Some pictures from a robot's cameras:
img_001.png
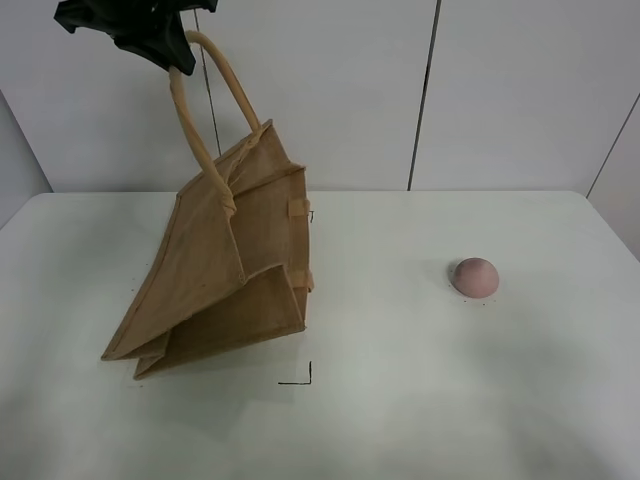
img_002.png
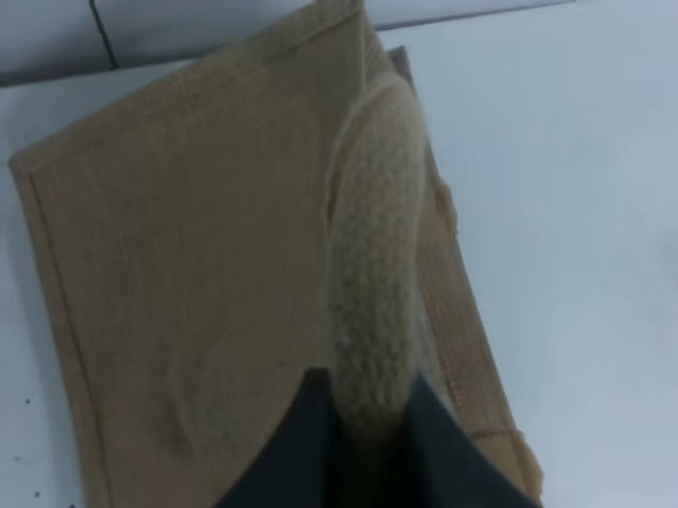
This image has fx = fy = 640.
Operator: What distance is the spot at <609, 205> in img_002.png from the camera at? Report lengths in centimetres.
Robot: approximately 41.7 cm
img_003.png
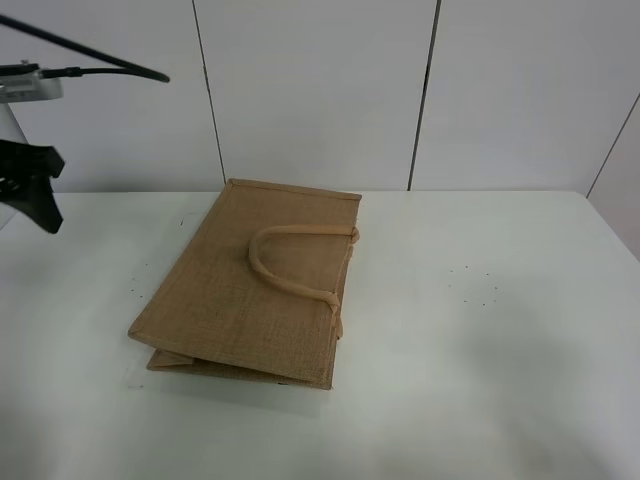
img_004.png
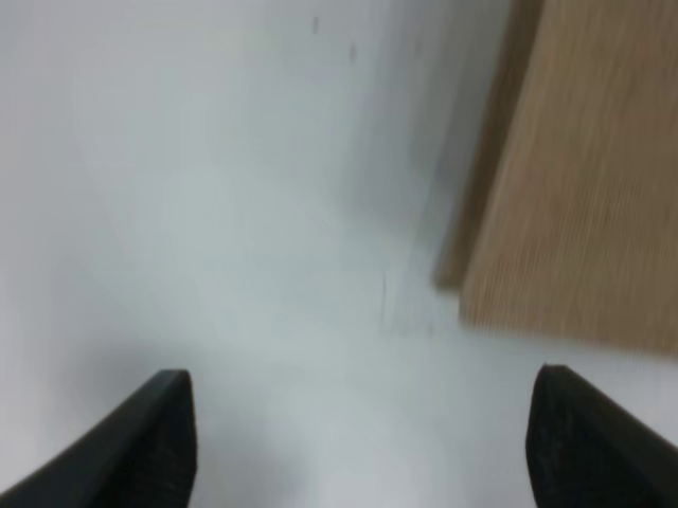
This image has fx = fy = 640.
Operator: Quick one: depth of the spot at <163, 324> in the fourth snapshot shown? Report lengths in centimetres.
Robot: approximately 38.6 cm
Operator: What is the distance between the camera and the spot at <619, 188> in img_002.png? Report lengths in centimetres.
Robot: approximately 42.0 cm
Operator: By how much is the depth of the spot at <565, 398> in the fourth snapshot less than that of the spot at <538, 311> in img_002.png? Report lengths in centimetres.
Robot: 29.0 cm
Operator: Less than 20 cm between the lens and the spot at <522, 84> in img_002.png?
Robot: no
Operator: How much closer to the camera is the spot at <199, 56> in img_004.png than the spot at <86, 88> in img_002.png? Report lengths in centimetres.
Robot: 6.4 cm
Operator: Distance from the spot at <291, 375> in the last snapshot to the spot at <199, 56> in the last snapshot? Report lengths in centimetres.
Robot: approximately 19.4 cm
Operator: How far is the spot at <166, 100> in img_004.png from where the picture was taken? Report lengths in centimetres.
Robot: approximately 35.9 cm
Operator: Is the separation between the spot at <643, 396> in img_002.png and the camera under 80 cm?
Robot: yes
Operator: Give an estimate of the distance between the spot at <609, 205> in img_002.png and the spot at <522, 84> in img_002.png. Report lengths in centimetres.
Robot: approximately 9.6 cm
